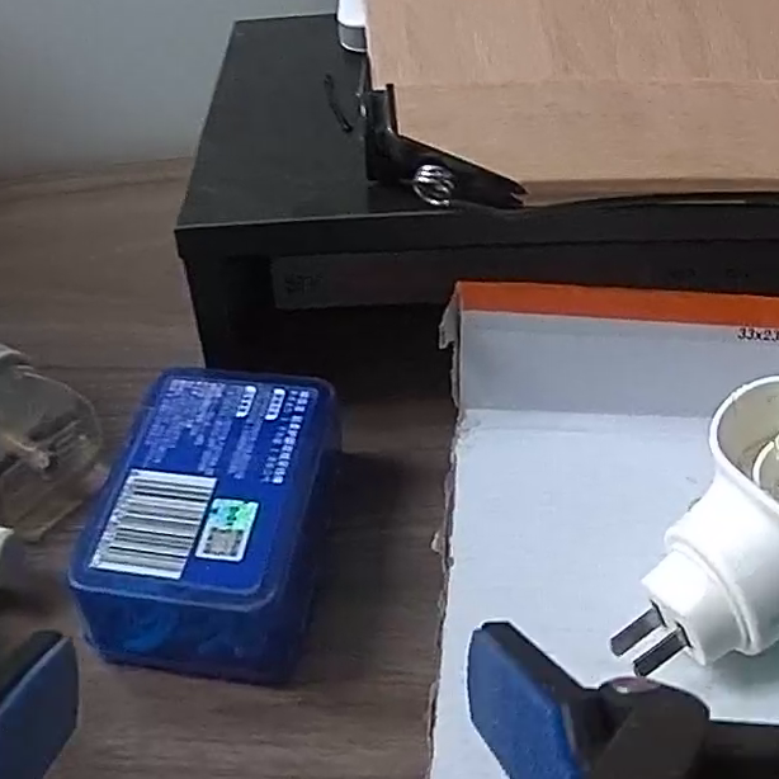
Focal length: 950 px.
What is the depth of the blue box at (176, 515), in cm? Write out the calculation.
Real size ≈ 6.2 cm
Edges: (97, 503), (320, 538)
Size in the image = √((320 − 97)² + (538 − 503)²) = 226 px
Distance = focal length × real size / size in the image = 950 × 6.2 / 226 = 26.1 cm
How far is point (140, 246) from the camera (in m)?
0.423
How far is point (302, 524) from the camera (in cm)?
25.1
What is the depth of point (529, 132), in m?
0.250
